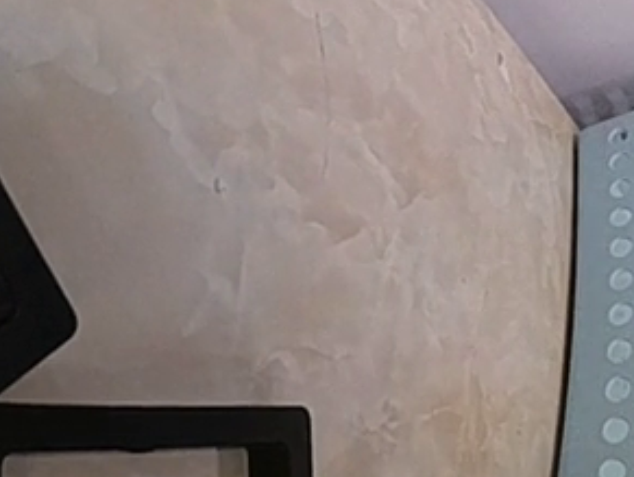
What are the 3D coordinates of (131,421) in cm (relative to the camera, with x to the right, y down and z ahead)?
(-2.8, 2.8, 10.8)

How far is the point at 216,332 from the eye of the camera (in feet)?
0.446

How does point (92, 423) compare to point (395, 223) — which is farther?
point (395, 223)

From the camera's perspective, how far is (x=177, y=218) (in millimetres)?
134

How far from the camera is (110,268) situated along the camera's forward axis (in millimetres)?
120

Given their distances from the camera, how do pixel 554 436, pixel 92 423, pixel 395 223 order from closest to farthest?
pixel 92 423 → pixel 395 223 → pixel 554 436

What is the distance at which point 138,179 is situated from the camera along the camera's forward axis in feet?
0.423

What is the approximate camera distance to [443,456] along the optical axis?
188 millimetres

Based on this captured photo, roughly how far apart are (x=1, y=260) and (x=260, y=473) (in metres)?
0.069

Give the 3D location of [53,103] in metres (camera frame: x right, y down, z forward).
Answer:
(-0.044, -0.023, 0.118)

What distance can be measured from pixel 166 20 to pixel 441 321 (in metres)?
0.108

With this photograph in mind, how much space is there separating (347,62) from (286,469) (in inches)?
4.19

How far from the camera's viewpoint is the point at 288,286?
0.506 feet

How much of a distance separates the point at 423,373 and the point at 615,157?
167mm

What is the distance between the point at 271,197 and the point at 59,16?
0.058m

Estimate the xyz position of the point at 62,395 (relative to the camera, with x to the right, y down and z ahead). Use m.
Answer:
(-0.039, 0.024, 0.108)

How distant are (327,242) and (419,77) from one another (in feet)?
0.256

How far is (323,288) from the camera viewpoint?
0.535 feet

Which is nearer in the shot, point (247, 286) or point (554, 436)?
point (247, 286)

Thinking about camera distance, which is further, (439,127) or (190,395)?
(439,127)

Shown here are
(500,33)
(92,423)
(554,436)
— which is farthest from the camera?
(500,33)

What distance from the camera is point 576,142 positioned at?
0.328 meters

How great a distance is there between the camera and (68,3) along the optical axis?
12.4 cm
